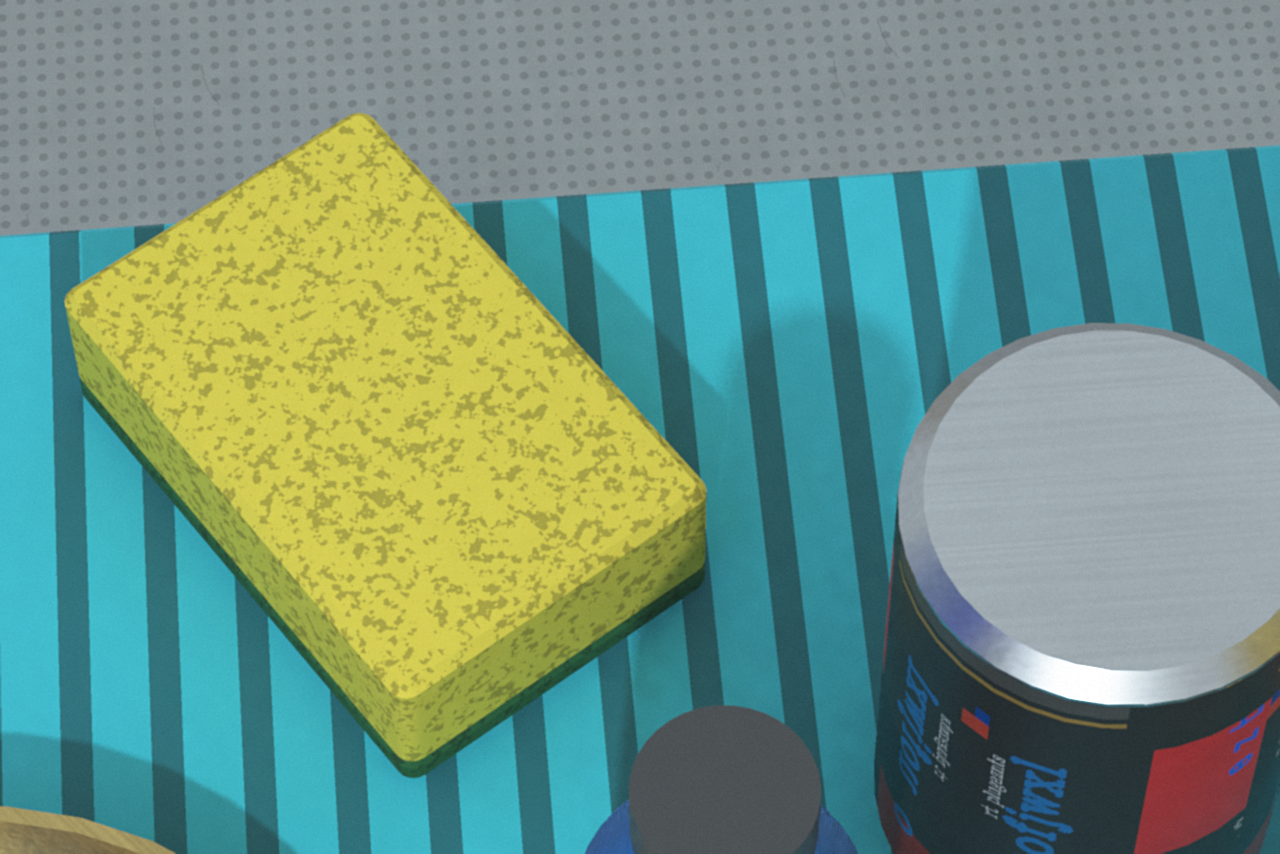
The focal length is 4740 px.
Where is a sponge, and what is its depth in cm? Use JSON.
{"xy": [389, 442], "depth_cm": 88.5}
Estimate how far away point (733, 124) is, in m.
2.028
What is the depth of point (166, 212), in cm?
200.6
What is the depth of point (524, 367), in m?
0.893
